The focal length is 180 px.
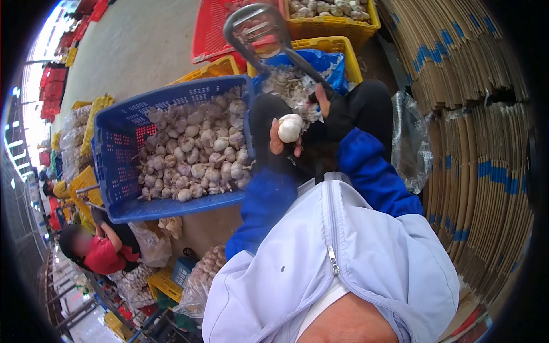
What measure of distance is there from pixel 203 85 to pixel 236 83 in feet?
0.361

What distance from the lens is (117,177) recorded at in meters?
0.451

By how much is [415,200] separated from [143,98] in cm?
77.9

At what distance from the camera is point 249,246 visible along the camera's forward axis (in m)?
0.333

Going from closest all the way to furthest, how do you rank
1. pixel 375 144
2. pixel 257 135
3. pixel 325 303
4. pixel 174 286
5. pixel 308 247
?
pixel 325 303 → pixel 308 247 → pixel 375 144 → pixel 257 135 → pixel 174 286

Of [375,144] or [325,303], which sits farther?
[375,144]

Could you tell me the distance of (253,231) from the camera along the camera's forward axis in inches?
14.11

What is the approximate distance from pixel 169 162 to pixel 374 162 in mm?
651

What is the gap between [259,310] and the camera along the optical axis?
0.150 m

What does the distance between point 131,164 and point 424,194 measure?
1.355m

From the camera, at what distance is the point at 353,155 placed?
0.310 m

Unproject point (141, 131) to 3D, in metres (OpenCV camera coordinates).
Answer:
(-0.616, -0.185, 0.653)

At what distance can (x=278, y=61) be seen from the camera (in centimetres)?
49.8

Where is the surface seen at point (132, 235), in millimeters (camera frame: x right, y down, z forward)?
(-1033, 482, 928)

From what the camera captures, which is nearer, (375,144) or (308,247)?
(308,247)

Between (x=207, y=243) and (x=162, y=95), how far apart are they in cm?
107.9

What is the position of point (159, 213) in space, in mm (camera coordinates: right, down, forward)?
(-352, 136, 462)

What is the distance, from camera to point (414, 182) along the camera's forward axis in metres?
0.405

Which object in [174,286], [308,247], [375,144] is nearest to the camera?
[308,247]

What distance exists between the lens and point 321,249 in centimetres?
20.2

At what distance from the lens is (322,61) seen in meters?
0.434

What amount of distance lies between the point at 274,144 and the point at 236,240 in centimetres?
22.1
